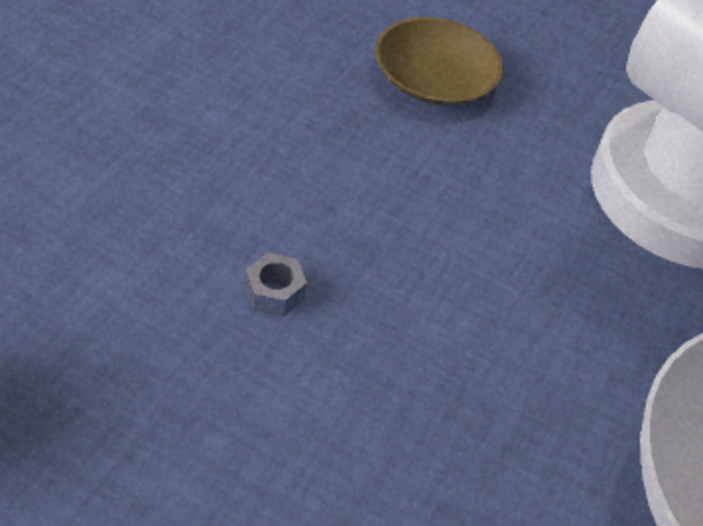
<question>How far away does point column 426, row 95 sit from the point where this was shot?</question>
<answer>71.3 cm.</answer>
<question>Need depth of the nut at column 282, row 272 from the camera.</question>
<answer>61.6 cm, roughly.</answer>
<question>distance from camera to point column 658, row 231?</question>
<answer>I'd estimate 65.1 cm.</answer>
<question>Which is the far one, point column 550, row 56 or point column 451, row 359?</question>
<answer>I'd go with point column 550, row 56.</answer>
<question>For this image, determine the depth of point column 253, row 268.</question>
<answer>Roughly 60.4 cm from the viewpoint.</answer>
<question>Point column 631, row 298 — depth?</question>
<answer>64.4 cm or so.</answer>
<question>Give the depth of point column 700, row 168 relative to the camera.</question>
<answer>I'd say 63.6 cm.</answer>
